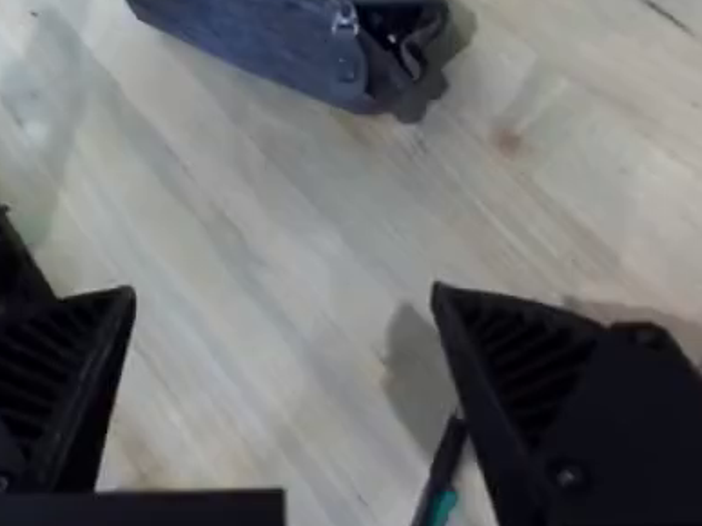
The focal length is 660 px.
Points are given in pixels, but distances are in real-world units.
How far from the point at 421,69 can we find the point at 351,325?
14.1cm

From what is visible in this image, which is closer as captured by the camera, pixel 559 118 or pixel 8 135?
pixel 559 118

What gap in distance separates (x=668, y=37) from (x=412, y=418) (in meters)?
0.217

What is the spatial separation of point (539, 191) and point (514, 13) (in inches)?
3.57

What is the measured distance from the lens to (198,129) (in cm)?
42.4

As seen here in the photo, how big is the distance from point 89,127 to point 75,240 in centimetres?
8.4

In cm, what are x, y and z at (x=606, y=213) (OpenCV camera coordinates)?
(11.6, -2.3, 31.9)

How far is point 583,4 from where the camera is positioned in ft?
1.066

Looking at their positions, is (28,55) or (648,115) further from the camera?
(28,55)

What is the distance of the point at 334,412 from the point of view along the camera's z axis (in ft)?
1.236

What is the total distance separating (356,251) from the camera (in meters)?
0.373

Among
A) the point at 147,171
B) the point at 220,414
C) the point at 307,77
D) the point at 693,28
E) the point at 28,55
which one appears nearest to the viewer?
the point at 693,28

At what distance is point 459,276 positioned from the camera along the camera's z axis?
1.140 feet

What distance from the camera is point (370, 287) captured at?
14.52 inches

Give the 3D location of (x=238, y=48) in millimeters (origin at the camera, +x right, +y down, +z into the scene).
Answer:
(-64, -122, 367)

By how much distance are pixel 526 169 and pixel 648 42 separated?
75 mm

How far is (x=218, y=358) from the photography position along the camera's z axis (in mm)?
412

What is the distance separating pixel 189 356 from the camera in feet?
1.386

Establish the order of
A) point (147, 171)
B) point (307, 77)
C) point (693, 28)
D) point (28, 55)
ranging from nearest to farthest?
1. point (693, 28)
2. point (307, 77)
3. point (147, 171)
4. point (28, 55)

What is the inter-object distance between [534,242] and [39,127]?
1.253 feet

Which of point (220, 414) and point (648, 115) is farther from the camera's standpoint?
point (220, 414)

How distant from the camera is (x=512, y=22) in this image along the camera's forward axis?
33.9cm

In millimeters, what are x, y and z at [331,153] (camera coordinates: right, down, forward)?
(-12, -63, 382)
